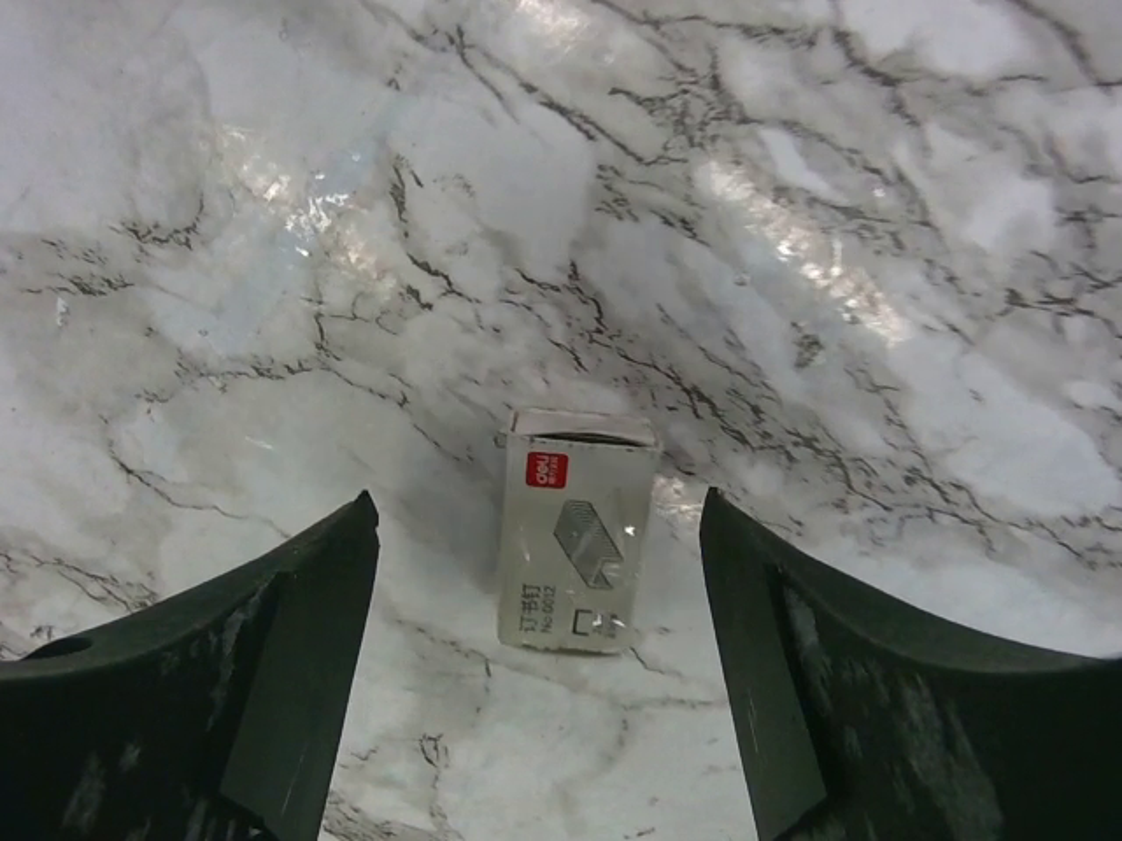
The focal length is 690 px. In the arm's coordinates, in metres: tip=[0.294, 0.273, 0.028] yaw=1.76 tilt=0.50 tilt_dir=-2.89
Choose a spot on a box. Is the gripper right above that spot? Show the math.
Box: pixel (579, 468)
Where the gripper would land: (537, 514)
Offset right in the picture ≈ 0.009 m
Offset up in the picture ≈ 0.011 m
Picture right, in the arm's axes = (cos(yaw), sin(yaw)) = (cos(1.76), sin(1.76)) = (-0.188, 0.982)
Picture up, in the arm's axes = (-sin(yaw), cos(yaw)) = (-0.982, -0.188)
Move = offset right * picture right + offset up * picture up = 0.009 * (-0.188, 0.982) + 0.011 * (-0.982, -0.188) = (-0.012, 0.007) m
New position = tip + move = (0.294, 0.273) + (-0.012, 0.007) = (0.282, 0.280) m
Distance to move = sqrt((-0.012)^2 + 0.007^2) = 0.014 m
Lined up (within 0.02 m)? 0.014 < 0.02, so yes
